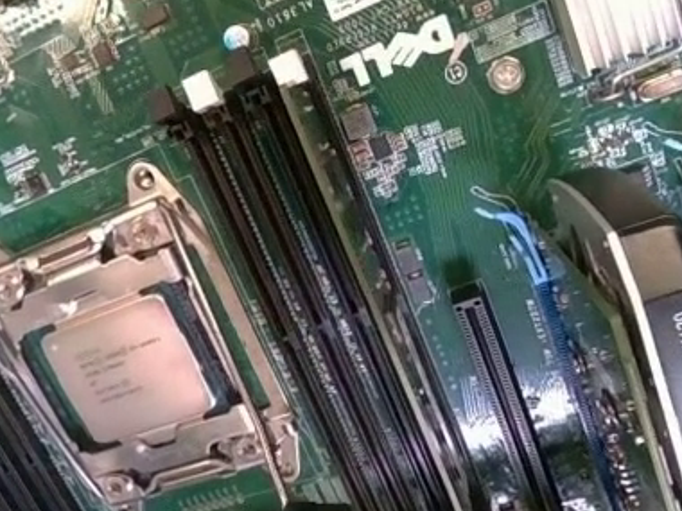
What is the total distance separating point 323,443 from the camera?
0.205 meters

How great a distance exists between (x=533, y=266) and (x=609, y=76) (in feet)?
0.153

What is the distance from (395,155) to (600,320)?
0.075 m

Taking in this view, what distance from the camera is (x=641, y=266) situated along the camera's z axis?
114mm

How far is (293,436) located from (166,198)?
78 millimetres

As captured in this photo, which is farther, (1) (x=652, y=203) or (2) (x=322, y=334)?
(2) (x=322, y=334)

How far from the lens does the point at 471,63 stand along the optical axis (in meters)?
0.173

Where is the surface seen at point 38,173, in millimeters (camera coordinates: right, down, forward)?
(-83, -23, 188)

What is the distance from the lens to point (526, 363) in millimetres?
194

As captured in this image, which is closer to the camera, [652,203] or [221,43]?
[652,203]

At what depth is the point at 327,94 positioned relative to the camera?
0.580 ft

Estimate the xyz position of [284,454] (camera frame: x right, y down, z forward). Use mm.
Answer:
(-17, 59, 206)

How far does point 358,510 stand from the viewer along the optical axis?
208 millimetres

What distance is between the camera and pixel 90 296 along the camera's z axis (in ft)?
0.621

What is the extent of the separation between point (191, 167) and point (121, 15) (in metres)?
0.041

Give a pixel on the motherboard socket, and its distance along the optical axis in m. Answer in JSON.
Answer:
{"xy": [139, 337], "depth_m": 0.191}

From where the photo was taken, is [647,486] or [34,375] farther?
[34,375]

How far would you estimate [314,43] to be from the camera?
174 millimetres

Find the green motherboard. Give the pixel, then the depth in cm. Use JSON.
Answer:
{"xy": [445, 173], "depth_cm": 18.1}
